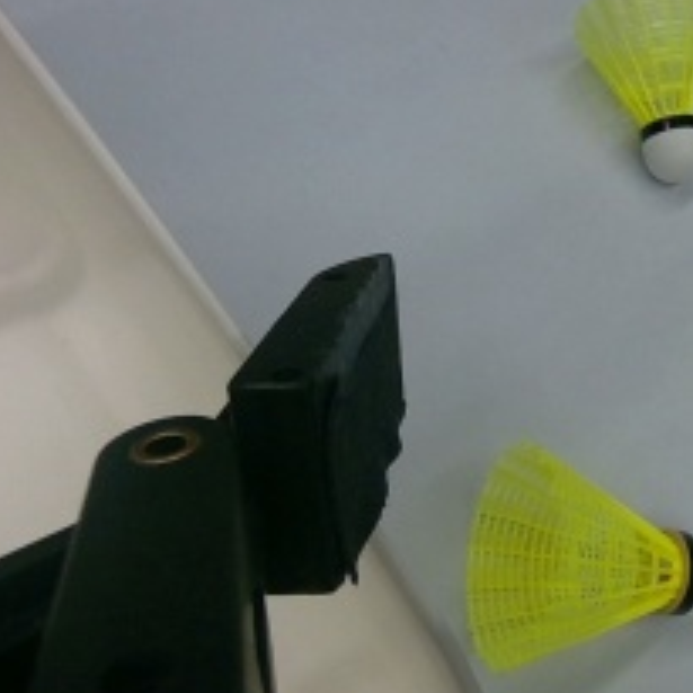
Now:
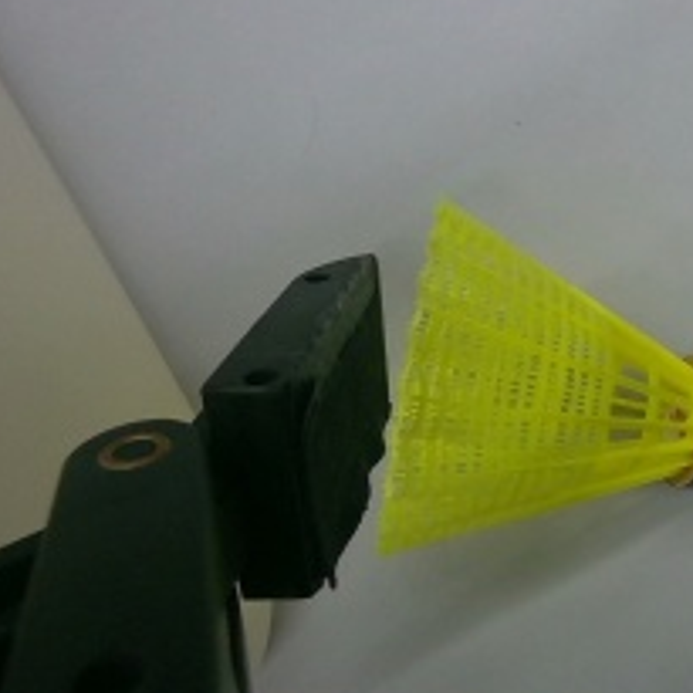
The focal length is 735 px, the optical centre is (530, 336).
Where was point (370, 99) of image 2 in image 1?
[425, 371]
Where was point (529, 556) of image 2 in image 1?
[571, 679]
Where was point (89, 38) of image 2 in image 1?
[213, 330]
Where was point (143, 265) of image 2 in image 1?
hidden
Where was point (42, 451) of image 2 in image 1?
hidden
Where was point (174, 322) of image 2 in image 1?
hidden
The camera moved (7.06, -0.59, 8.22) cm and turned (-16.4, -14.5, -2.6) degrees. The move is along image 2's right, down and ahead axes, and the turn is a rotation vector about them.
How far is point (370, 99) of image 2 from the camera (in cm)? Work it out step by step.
Same point in image 1: (425, 371)
Lens distortion: small
Without the rotation = (425, 371) rotated by (16.4, 14.5, 2.6) degrees = (616, 156)
Shift in x = 616 - 370 = 246 px
Pixels from centre = 616 - 530 = 86 px
Depth = (focal length × move right - pixels from centre × move ahead) / shift = (735 × 7.06 - 86 × 8.22) / 246 = (5189.1 - 706.92) / 246 = 4482.18 / 246 = 18.2 cm
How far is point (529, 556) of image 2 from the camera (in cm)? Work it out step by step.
Same point in image 1: (571, 679)
Lens distortion: small
Without the rotation = (571, 679) rotated by (16.4, 14.5, 2.6) degrees = (743, 461)
Shift in x = 743 - 529 = 214 px
Pixels from centre = 743 - 530 = 213 px
Depth = (focal length × move right - pixels from centre × move ahead) / shift = (735 × 7.06 - 213 × 8.22) / 214 = (5189.1 - 1750.86) / 214 = 3438.24 / 214 = 16.1 cm
